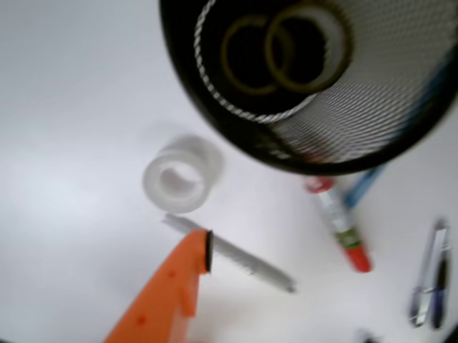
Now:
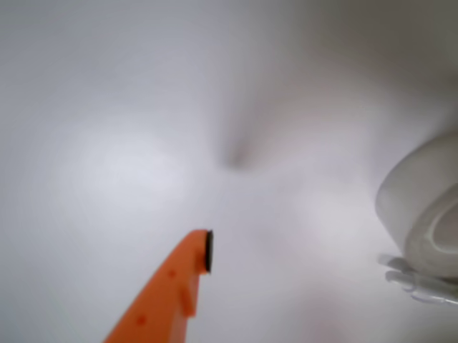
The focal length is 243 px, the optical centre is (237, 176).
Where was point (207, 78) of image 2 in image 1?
[68, 97]
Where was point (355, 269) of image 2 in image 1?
[146, 219]
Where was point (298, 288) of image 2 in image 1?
[114, 228]
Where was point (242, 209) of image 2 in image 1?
[80, 165]
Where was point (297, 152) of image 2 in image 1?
[108, 139]
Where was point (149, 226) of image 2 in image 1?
[26, 166]
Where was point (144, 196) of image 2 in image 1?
[28, 146]
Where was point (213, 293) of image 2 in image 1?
[59, 224]
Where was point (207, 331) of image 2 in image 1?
[52, 260]
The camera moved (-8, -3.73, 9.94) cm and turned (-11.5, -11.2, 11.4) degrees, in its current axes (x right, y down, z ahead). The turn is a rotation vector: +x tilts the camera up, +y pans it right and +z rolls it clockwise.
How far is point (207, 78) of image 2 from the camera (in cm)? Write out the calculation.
In image 1: (68, 97)
Lens distortion: small
Corrected for the turn = (68, 97) rotated by (11.5, 11.2, -11.4) degrees = (106, 82)
Parallax in x = 106 - 207 = -101 px
Pixels from centre = 106 - 237 = -131 px
Depth = (focal length * move right - pixels from centre * move ahead) / parallax = (243 * (-8) - (-131) * 9.94) / (-101) = (-1944 - (-1302.14)) / (-101) = -641.86 / (-101) = 6.4 cm
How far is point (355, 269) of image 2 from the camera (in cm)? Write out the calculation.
In image 1: (146, 219)
Lens distortion: small
Corrected for the turn = (146, 219) rotated by (11.5, 11.2, -11.4) degrees = (203, 180)
Parallax in x = 203 - 355 = -152 px
Pixels from centre = 203 - 237 = -34 px
Depth = (focal length * move right - pixels from centre * move ahead) / parallax = (243 * (-8) - (-34) * 9.94) / (-152) = (-1944 - (-337.96)) / (-152) = -1606.04 / (-152) = 10.6 cm
